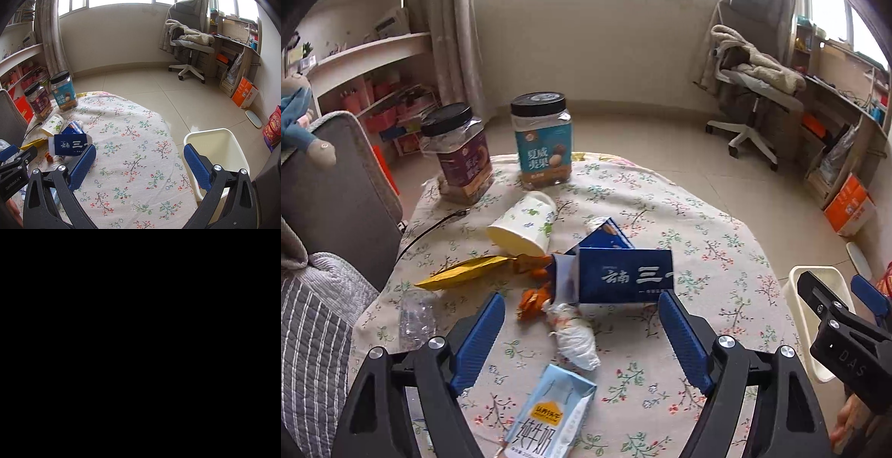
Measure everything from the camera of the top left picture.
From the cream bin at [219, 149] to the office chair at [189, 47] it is 1079 mm.
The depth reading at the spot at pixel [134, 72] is 1427 mm.
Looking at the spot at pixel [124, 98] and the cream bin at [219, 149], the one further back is the spot at pixel [124, 98].
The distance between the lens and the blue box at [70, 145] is 222 mm.
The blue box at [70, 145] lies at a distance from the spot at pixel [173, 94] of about 966 mm.
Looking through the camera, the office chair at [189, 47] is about 929 mm away.
